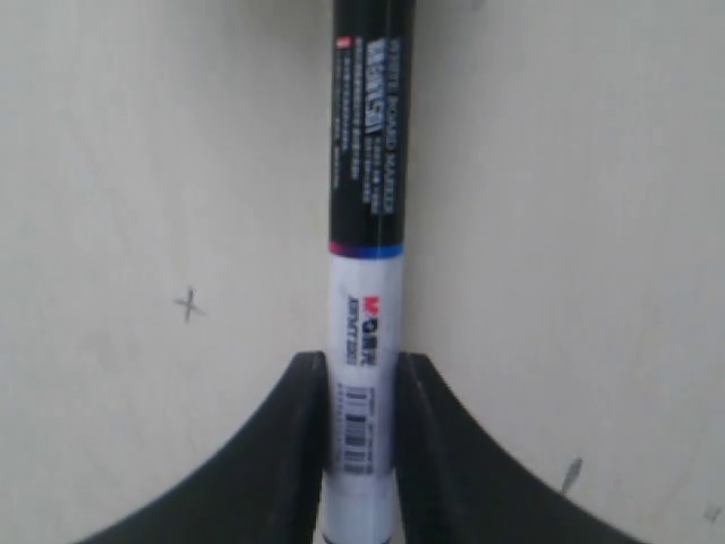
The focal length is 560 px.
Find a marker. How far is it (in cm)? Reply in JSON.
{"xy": [374, 28], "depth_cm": 9.2}
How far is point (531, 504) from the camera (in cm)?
6.7
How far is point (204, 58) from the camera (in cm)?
12.9
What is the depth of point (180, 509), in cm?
6.4
